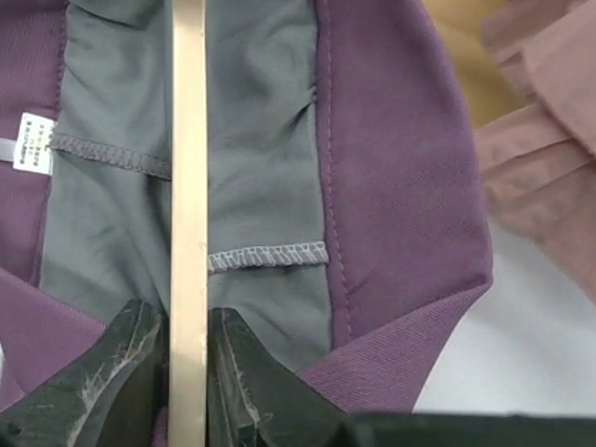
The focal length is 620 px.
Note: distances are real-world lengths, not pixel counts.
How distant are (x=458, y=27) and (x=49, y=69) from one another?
48.8cm

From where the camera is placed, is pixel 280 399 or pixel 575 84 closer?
pixel 280 399

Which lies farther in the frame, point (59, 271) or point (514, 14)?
point (514, 14)

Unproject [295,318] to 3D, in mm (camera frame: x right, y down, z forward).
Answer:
(-1, 29, 190)

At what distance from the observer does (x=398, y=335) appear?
163 millimetres

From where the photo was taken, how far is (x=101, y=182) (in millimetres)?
220

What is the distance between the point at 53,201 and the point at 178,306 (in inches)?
4.76

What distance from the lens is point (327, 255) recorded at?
196 mm

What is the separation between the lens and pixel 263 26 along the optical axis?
0.204 metres

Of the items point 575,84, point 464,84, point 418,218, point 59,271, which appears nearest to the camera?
point 418,218

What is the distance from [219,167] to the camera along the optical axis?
199 mm

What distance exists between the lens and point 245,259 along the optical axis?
0.190 meters

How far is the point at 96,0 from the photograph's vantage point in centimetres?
22.7

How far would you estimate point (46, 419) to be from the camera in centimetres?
7.0

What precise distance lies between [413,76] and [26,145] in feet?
0.471

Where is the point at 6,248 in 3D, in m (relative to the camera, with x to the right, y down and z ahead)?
(-0.106, 0.009, 0.210)

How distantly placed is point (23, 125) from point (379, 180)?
0.449 ft
